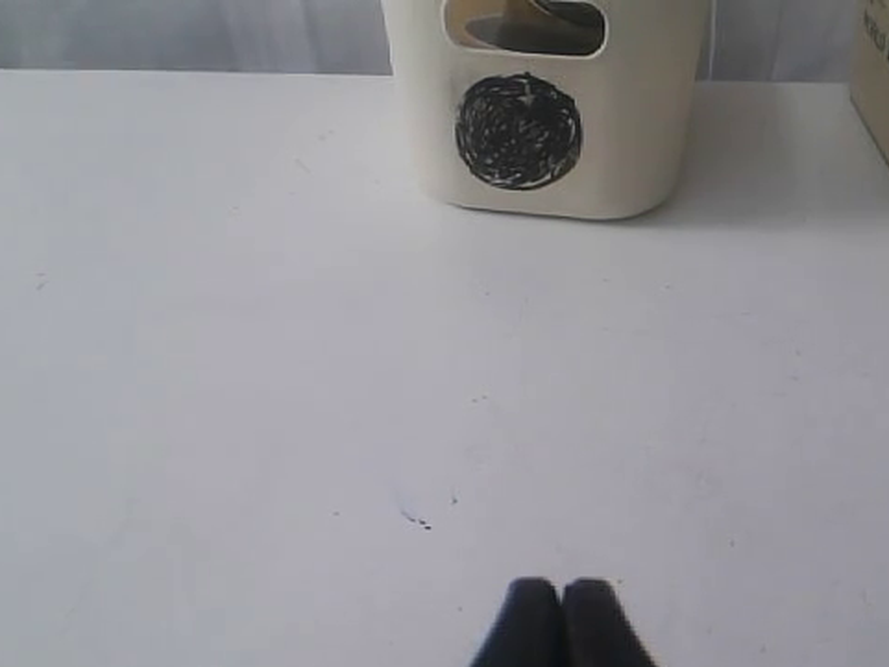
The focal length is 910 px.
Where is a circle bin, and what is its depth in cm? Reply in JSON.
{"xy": [548, 106], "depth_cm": 45.2}
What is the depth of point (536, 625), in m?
0.10
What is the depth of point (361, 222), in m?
0.50
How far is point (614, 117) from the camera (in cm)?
45.6
